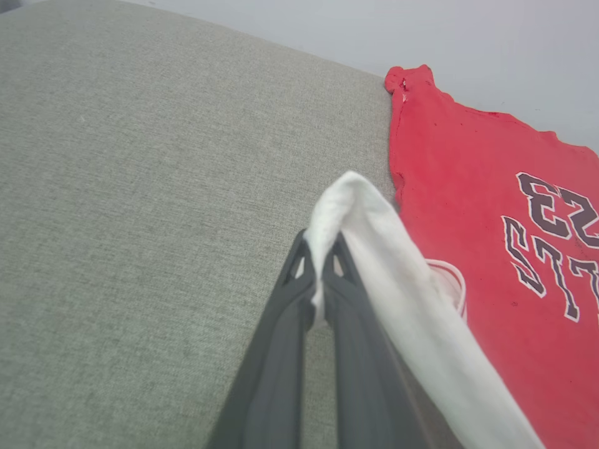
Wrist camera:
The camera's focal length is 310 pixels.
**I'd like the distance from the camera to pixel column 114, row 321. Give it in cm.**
about 15.2 cm

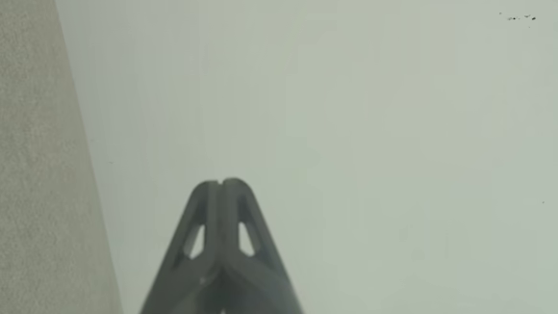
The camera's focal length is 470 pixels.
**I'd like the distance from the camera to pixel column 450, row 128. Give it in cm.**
about 69.2 cm

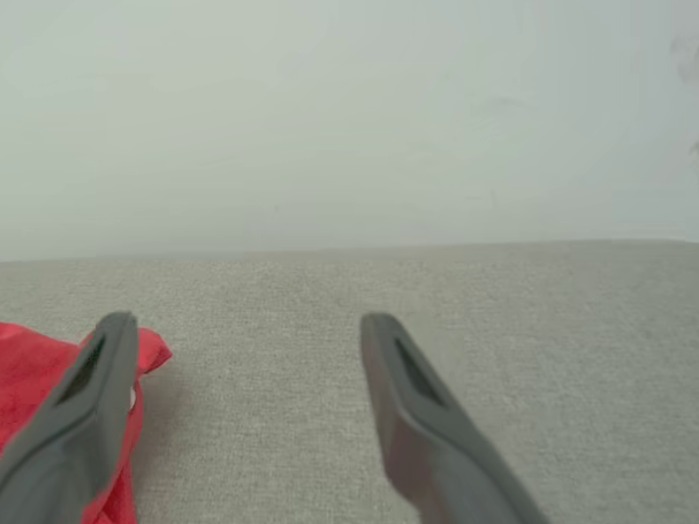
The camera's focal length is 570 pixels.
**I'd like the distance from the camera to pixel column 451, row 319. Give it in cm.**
about 38.0 cm

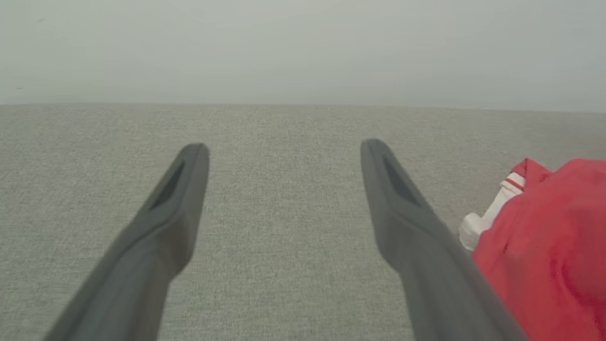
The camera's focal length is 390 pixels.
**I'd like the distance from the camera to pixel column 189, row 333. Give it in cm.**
about 22.1 cm

